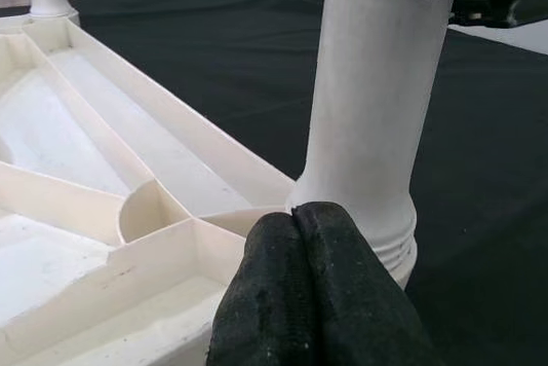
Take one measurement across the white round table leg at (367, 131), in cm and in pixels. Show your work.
True size ≈ 3.3 cm
Edges: (311, 122), (418, 140)
Size in pixels = √((418 − 311)² + (140 − 122)²) = 109 px
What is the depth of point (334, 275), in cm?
6.7
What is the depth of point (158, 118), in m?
0.28
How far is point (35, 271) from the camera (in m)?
0.17
